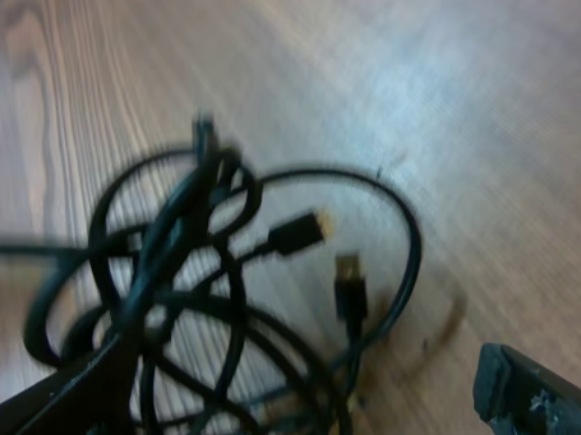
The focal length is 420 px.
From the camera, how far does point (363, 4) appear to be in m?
0.28

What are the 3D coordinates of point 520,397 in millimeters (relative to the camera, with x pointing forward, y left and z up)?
(78, -45, -35)

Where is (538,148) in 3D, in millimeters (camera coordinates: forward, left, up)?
(199, -124, 34)

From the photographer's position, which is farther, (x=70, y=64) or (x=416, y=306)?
(x=70, y=64)

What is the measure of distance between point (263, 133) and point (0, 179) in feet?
1.03

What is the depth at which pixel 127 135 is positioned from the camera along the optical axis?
14.06 inches

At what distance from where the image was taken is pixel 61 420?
0.07 metres

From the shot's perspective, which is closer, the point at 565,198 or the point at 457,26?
the point at 565,198

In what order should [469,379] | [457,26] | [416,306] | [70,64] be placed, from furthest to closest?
1. [70,64]
2. [457,26]
3. [416,306]
4. [469,379]

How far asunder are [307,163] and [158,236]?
0.15m

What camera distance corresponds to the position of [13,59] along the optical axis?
521mm

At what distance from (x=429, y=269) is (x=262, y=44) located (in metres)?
0.22

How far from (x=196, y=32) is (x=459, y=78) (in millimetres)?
237

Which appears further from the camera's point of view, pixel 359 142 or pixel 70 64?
pixel 70 64

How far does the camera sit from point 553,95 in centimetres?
20.4

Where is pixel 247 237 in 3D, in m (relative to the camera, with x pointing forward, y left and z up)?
(0.263, 0.027, -0.013)

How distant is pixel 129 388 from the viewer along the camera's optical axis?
3.79 inches

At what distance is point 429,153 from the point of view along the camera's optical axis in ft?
0.74

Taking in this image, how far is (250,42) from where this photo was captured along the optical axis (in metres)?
0.33

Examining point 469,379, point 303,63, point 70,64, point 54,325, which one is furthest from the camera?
point 70,64

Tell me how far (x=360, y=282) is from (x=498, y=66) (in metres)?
0.14

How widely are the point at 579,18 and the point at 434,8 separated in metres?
0.08

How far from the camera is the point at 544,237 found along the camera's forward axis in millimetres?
185
